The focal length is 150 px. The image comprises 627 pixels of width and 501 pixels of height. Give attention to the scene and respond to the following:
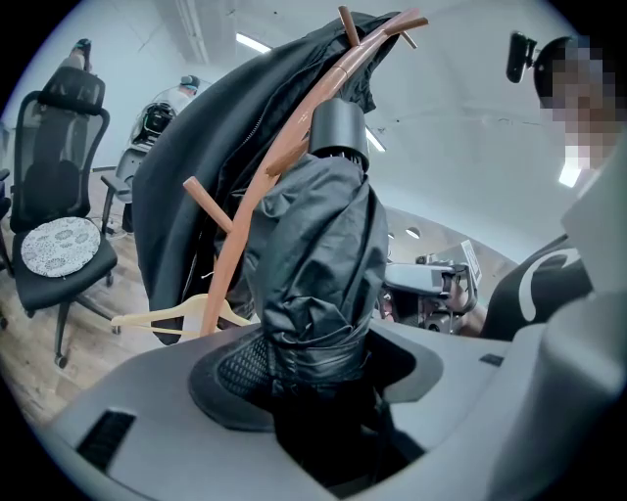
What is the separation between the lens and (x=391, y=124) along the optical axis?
8.272ft

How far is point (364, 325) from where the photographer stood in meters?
0.077

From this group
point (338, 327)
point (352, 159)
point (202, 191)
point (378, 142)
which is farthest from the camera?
point (378, 142)

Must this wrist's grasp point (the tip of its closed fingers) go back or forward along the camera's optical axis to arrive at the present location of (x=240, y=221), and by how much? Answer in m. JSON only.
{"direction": "forward", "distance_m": 0.088}

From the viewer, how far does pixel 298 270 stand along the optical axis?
3.01 inches

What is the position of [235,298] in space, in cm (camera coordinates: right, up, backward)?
(-17.7, -11.1, -30.1)

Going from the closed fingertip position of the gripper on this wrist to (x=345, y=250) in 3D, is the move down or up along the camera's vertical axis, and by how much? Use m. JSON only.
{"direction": "up", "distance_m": 0.053}

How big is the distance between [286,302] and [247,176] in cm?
24.0

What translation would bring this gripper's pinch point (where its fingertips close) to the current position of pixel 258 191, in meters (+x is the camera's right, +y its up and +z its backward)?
(-0.086, 0.135, -0.081)

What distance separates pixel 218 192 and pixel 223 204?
0.025 meters

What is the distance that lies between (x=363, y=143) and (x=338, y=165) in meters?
0.042

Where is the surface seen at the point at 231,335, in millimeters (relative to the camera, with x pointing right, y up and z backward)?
(-47, -49, -71)

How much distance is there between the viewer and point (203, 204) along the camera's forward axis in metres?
0.162

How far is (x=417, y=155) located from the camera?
253.8 cm

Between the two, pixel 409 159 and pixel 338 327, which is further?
pixel 409 159

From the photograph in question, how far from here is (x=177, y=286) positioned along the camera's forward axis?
22.9 centimetres

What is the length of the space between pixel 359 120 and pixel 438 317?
24.7cm

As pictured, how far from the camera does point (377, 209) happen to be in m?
0.081

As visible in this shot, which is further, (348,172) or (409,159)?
(409,159)

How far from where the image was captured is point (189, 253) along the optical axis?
22.5 cm

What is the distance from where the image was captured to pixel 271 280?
0.079m

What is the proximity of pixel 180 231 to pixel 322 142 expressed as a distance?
265 mm

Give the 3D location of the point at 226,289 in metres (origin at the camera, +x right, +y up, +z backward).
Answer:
(-0.163, -0.073, -0.247)

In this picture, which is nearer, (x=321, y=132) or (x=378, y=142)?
(x=321, y=132)

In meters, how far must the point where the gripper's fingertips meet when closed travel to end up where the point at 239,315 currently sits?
0.341

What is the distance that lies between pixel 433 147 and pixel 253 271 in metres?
3.823

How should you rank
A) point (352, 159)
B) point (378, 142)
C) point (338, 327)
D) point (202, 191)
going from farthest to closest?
point (378, 142) > point (202, 191) > point (352, 159) > point (338, 327)
